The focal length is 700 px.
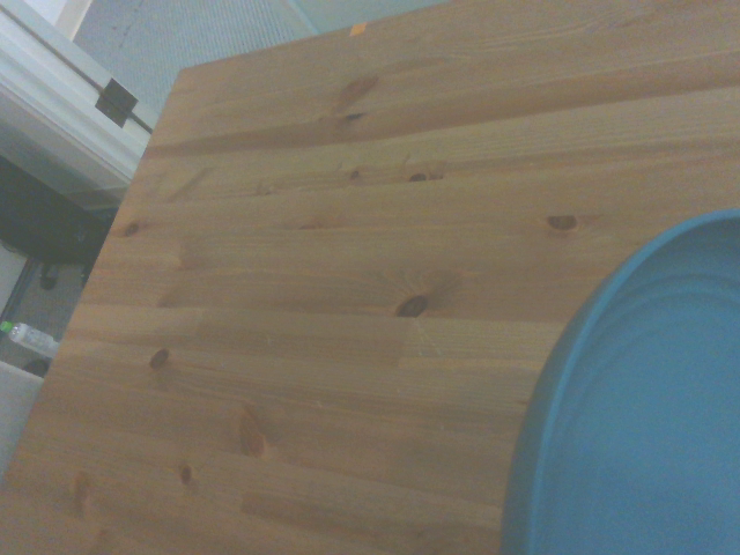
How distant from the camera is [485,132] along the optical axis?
2.117 feet

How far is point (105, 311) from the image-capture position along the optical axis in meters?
0.83

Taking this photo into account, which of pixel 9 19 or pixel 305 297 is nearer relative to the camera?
pixel 305 297

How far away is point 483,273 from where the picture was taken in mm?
576

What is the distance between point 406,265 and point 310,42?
37.8cm

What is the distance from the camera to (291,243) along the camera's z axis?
2.347 feet

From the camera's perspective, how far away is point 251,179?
31.48 inches

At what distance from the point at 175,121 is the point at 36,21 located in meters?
1.19

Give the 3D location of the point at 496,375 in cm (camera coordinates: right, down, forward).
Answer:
(9.5, 7.4, 52.9)

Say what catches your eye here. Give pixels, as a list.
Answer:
- plate [648,416]

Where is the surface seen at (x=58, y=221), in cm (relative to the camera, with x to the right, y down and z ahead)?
(-97.9, -17.4, 221.3)

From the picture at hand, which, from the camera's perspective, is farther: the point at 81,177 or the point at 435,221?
the point at 81,177

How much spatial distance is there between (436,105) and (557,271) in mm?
238

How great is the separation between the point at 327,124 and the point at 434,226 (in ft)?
0.71

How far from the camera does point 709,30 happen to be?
567 millimetres

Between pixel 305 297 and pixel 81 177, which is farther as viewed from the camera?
pixel 81 177

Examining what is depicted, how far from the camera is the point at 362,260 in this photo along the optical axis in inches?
25.74

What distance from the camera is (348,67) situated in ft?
2.61
